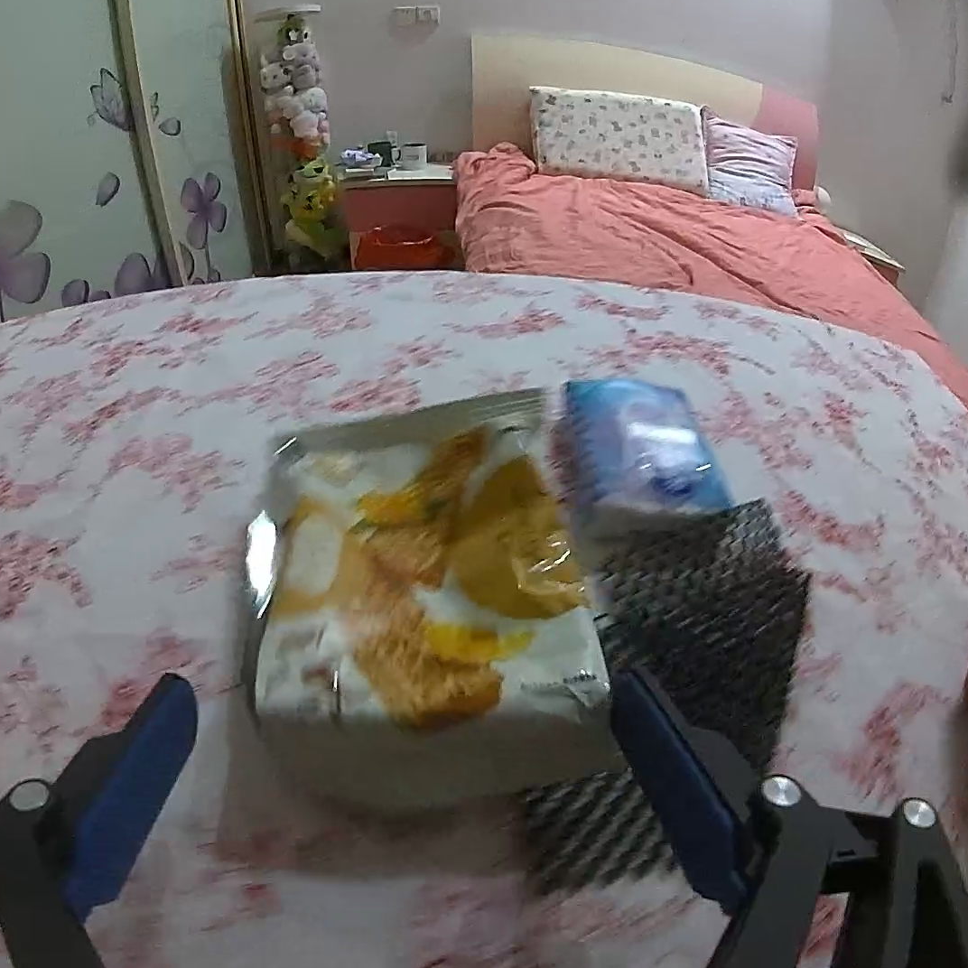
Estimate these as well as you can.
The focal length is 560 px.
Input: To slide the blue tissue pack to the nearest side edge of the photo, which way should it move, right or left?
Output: right
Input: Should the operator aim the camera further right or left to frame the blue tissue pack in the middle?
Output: right
